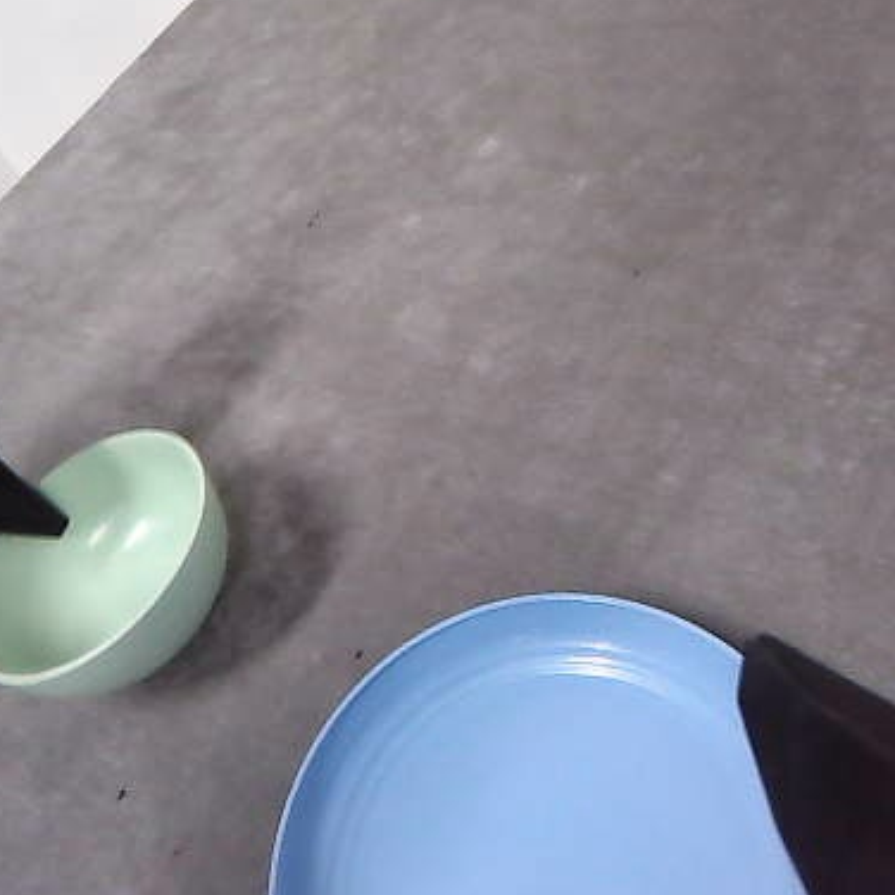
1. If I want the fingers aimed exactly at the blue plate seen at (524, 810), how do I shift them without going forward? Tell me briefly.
The move is 0.065 metres right and 0.205 metres down.
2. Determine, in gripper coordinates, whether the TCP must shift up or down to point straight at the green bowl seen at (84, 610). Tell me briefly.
The gripper should go down.
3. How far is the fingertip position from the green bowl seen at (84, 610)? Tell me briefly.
Around 0.442 metres to the green bowl seen at (84, 610).
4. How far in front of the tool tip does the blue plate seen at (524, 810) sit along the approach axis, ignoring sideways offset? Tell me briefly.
About 0.210 metres.
